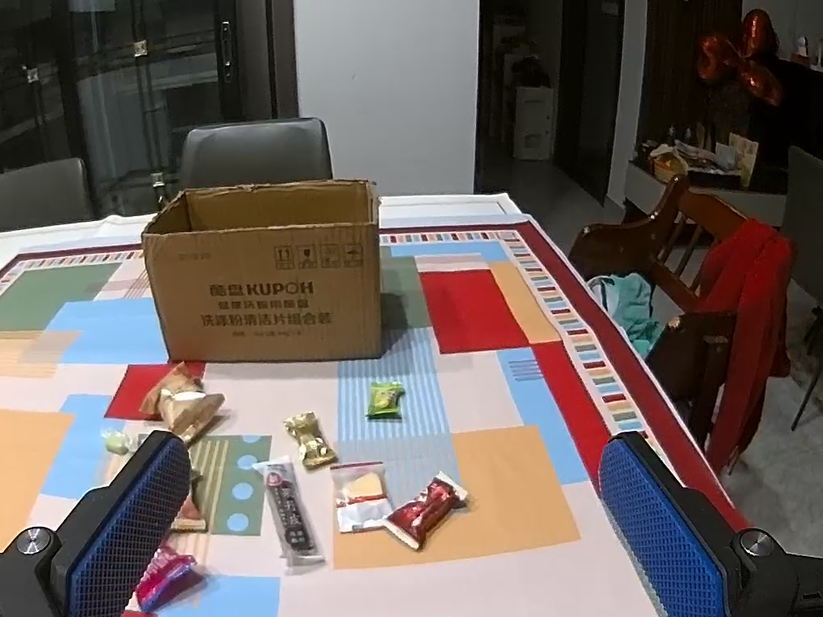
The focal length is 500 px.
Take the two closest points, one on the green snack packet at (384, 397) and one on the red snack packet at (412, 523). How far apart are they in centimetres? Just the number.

9.6

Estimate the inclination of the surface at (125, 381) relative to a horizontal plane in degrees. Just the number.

0

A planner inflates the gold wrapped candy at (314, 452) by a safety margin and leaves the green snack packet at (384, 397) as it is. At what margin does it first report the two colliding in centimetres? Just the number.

4.8

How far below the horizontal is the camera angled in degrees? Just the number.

32

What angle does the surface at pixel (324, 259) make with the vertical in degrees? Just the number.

2

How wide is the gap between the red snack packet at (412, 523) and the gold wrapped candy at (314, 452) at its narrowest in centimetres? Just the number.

7.8

